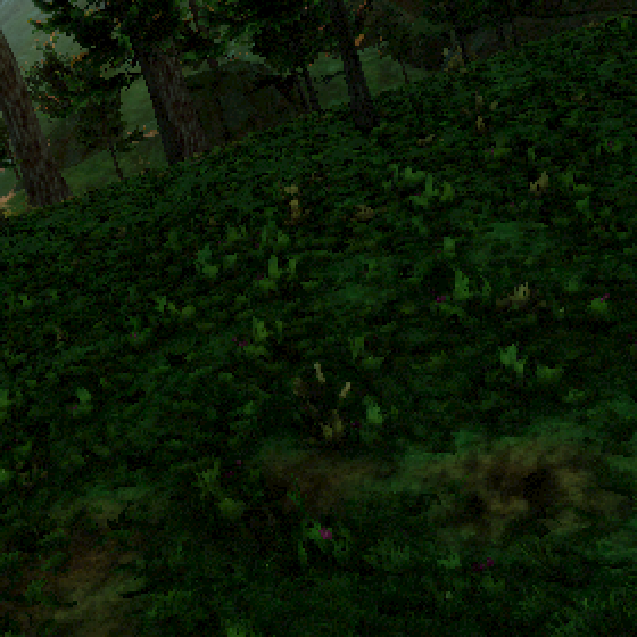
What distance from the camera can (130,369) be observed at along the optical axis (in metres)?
8.80

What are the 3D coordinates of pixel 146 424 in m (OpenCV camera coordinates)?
(-1.92, 1.17, 7.91)

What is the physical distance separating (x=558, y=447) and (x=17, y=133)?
27.8 meters

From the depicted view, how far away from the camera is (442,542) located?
17.8 ft

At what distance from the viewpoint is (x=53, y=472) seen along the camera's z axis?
24.2ft

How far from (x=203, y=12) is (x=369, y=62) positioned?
85.6 ft

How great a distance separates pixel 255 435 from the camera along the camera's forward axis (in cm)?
741

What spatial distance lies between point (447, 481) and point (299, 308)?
3879 mm

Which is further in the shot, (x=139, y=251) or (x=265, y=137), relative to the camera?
(x=265, y=137)

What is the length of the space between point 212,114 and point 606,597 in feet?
96.8

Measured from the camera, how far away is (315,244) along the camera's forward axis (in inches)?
435

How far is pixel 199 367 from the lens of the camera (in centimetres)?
876

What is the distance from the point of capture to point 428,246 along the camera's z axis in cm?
1062

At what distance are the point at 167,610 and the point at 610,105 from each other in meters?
12.9

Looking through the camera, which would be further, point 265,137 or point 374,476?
point 265,137

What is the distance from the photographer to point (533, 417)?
684 cm

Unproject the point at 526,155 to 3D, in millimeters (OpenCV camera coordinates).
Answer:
(3348, -2760, 13019)

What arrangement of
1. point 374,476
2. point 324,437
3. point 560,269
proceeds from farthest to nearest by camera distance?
point 560,269, point 324,437, point 374,476

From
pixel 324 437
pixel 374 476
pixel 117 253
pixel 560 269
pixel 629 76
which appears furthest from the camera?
pixel 629 76

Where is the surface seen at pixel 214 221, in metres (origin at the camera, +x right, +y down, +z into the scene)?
(-2.01, -1.85, 13.63)

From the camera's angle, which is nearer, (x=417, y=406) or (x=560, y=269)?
(x=417, y=406)

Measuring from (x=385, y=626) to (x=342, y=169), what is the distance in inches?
448

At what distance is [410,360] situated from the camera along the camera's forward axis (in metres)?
8.19
